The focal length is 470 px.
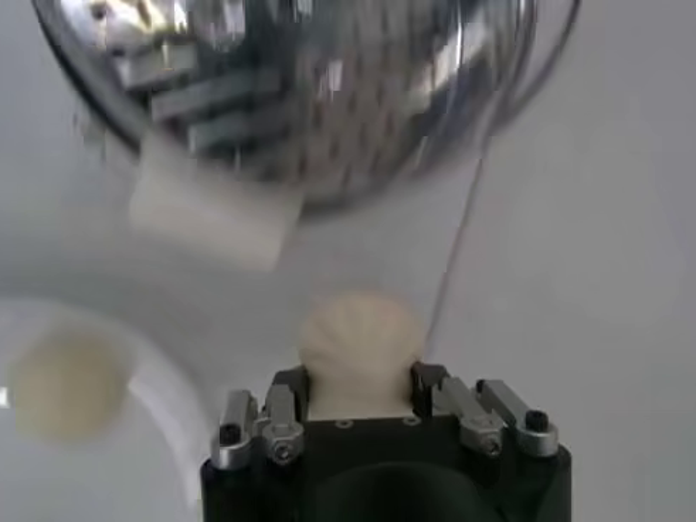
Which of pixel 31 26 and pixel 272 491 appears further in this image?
pixel 31 26

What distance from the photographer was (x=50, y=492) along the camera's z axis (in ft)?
1.246

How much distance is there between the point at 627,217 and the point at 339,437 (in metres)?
0.621

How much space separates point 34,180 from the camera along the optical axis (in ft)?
1.253

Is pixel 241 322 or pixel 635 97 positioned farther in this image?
pixel 635 97

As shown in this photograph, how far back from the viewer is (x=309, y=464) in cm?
14.2

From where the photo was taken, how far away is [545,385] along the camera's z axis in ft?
1.872

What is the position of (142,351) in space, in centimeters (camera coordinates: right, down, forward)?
(-18.2, 8.0, 41.0)

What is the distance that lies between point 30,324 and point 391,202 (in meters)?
0.356

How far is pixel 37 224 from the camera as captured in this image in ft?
1.252

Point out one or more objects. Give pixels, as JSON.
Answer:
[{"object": "baozi", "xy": [359, 348]}]

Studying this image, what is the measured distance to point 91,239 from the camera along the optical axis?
1.305 feet

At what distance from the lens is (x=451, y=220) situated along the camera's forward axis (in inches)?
21.41

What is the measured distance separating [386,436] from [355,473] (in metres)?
0.021

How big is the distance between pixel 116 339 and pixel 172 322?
0.156 ft

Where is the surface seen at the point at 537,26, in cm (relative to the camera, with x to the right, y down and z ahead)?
(23.1, -28.5, 57.7)

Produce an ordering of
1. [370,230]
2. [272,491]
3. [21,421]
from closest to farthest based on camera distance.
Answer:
[272,491] → [21,421] → [370,230]

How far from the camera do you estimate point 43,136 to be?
38.5 centimetres
